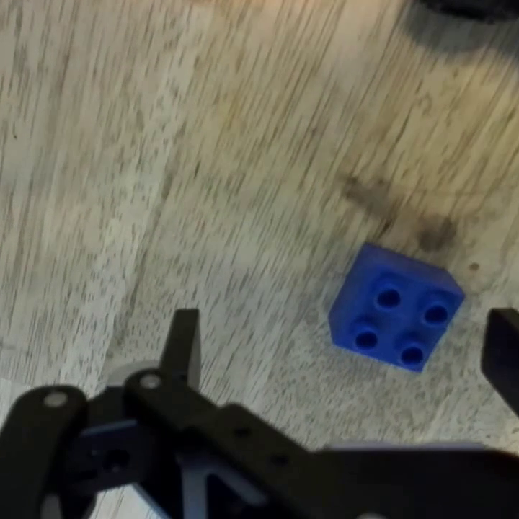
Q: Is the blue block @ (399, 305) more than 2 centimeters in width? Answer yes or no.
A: Yes
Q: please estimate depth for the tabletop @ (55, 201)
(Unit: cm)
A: Roughly 17.7 centimeters.
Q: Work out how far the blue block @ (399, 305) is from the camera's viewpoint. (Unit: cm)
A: Maybe 16.2 centimeters.
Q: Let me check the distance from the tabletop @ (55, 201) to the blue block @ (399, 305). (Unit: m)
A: Looks like 0.117 meters.
